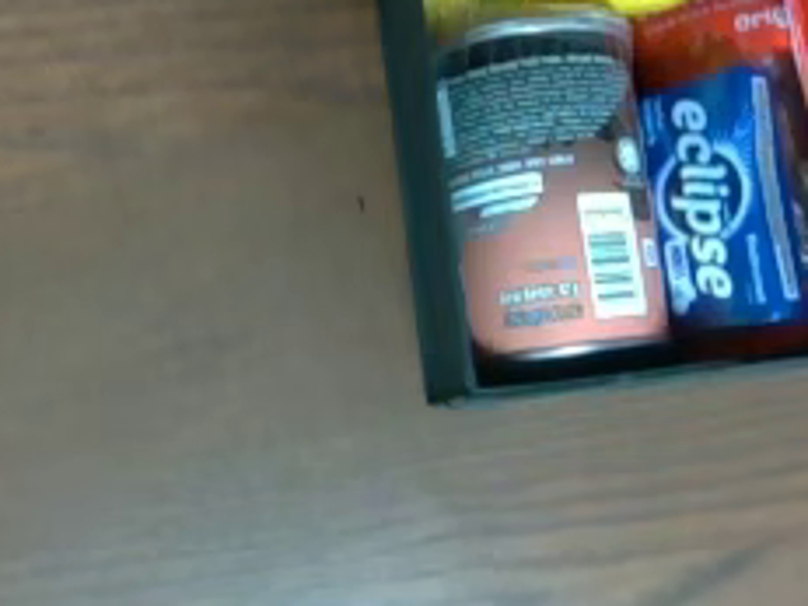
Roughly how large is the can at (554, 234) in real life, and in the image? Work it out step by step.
Real span ≈ 10.2 cm
Edge pixels: (524, 14), (571, 354)
Apparent span = √((571 - 524)² + (354 - 14)²) = 343 px
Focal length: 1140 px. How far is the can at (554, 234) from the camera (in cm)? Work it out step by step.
Distance from the camera = focal length · real span / apparent span = 1140 · 10.2 / 343 = 33.9 cm
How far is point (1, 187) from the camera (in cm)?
41.0
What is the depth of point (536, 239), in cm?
33.2
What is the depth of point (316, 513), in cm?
39.3
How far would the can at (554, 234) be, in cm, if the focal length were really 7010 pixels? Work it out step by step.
Distance from the camera = focal length · real span / apparent span = 7010 · 10.2 / 343 = 208.5 cm
